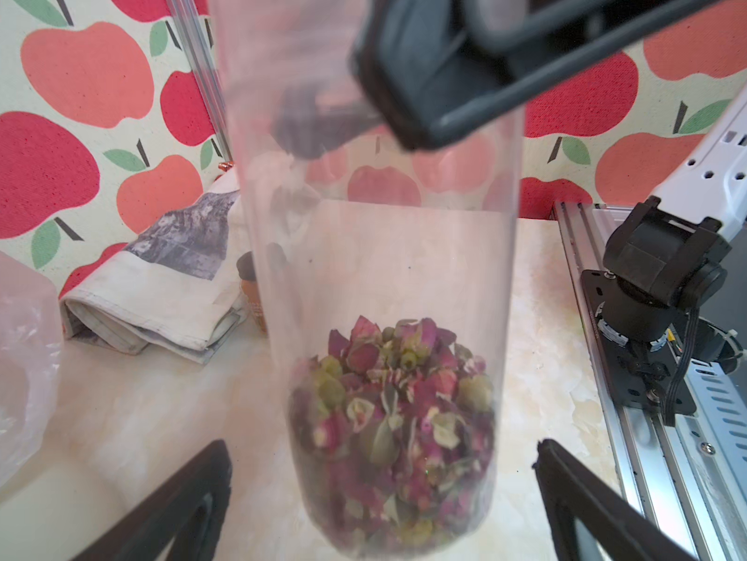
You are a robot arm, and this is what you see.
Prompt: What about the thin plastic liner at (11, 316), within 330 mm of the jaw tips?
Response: yes

